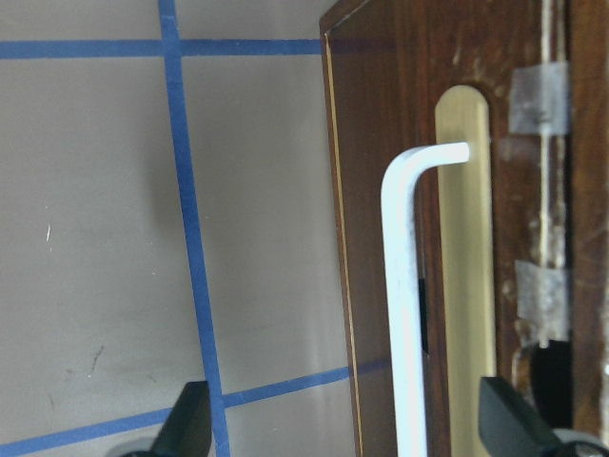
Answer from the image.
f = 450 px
- Compute the norm of the vector from the surface at (532, 391) to the surface at (325, 149).
- Around 207 millimetres
- Say the depth of the surface at (569, 411).
- Around 145 millimetres
- Farther one, the surface at (325, 149) or the surface at (532, 391)?
- The surface at (325, 149)
- Distance between the surface at (442, 281) and the surface at (569, 411) please
- Around 67 millimetres
- Which has the larger distance to the camera, the surface at (266, 252) or the surface at (32, 27)?
- The surface at (266, 252)
